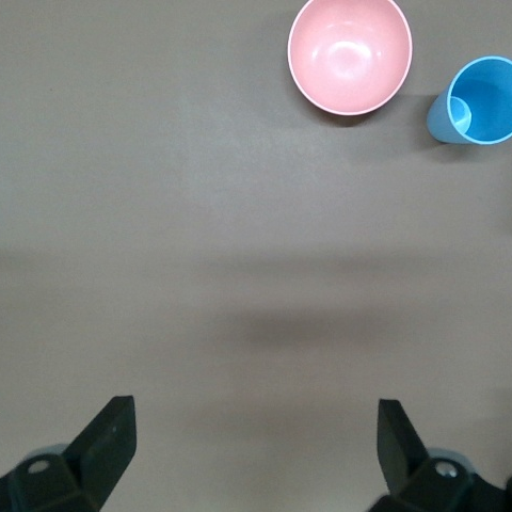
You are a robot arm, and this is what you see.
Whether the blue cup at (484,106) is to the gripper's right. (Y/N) Y
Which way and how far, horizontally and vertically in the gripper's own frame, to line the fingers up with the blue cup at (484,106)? 0.238 meters right, then 0.195 meters up
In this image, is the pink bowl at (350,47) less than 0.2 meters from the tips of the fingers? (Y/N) N
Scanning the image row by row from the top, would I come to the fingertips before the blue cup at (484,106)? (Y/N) N
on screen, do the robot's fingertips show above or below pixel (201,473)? above
